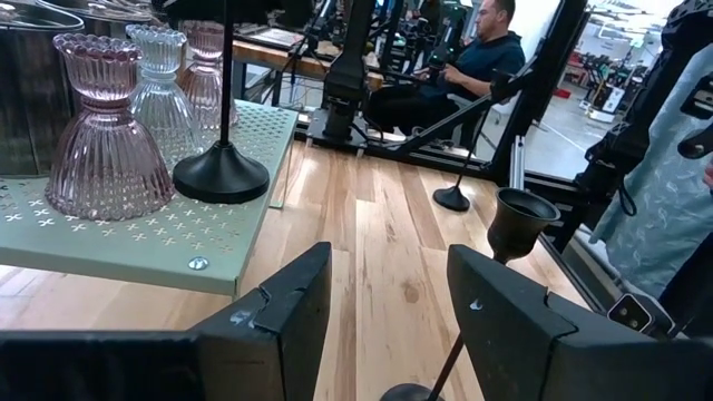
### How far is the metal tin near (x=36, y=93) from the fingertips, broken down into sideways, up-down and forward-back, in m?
Left 0.198 m, then up 0.045 m, then forward 0.121 m.

